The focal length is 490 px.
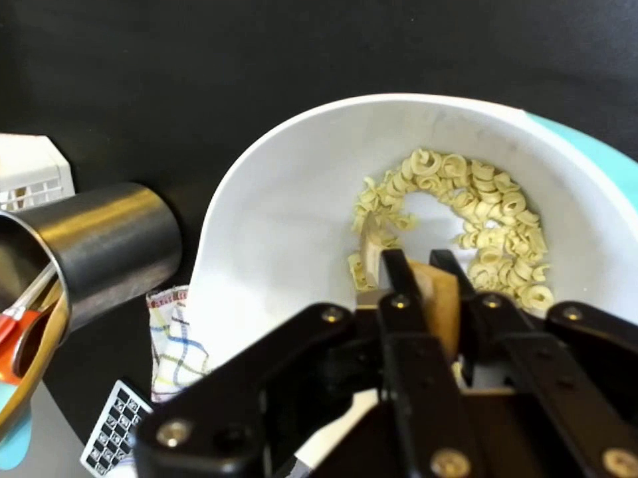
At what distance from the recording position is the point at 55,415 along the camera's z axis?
85.0 centimetres

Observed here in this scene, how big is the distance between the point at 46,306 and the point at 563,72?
50.2 cm

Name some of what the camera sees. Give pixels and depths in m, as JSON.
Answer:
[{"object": "checked dish towel", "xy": [174, 348], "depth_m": 0.613}]

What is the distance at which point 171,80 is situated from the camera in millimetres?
522

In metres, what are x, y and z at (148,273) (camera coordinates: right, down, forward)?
(-0.194, 0.040, 0.560)

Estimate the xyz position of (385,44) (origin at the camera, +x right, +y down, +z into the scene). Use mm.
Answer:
(55, -161, 402)

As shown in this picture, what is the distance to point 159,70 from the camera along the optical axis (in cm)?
52.5

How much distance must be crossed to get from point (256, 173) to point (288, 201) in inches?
2.09

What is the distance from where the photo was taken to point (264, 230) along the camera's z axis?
36.8 cm

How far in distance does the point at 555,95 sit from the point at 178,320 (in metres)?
0.47

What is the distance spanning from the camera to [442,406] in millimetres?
81

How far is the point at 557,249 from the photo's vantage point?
0.34 meters

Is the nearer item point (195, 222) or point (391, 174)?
point (391, 174)

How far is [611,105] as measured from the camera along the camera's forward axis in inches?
13.28

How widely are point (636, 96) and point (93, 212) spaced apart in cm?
48.4

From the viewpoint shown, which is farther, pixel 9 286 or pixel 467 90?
pixel 9 286

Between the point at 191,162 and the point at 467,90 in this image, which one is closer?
the point at 467,90

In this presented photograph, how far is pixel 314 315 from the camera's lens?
0.393ft
